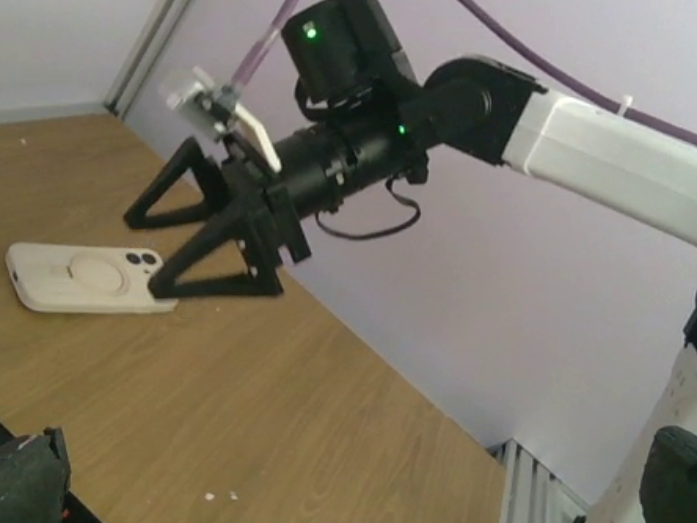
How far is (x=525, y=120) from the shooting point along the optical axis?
38.6 centimetres

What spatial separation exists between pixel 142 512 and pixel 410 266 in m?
0.475

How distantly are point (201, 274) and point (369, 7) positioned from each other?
38.2 centimetres

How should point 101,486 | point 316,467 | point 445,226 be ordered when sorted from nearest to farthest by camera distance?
point 101,486 < point 316,467 < point 445,226

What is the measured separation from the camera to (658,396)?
30.39 inches

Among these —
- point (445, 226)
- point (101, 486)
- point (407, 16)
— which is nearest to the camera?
point (101, 486)

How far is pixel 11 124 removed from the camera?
66.8 centimetres

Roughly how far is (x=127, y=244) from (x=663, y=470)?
2.049 feet

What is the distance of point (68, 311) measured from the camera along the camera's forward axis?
1.725 ft

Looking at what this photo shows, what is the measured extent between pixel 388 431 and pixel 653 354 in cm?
34.7

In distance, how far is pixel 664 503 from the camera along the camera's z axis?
0.089 metres

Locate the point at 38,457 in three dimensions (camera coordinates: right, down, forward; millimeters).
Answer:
(-45, 28, 89)

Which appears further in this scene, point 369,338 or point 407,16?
point 369,338

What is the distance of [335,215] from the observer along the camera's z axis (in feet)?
2.733

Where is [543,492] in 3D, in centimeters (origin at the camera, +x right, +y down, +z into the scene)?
(25.4, 29.9, 80.3)

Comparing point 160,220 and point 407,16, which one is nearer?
point 160,220

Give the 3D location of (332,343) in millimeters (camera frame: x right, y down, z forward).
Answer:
(-20, 99, 754)

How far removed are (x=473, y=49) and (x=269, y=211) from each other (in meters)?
0.464

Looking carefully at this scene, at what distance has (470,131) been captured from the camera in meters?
0.393

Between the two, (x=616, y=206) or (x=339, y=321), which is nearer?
(x=616, y=206)

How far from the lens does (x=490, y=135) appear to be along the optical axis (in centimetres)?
39.3

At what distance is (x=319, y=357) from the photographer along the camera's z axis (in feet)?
2.348

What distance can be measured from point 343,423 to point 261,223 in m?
0.357
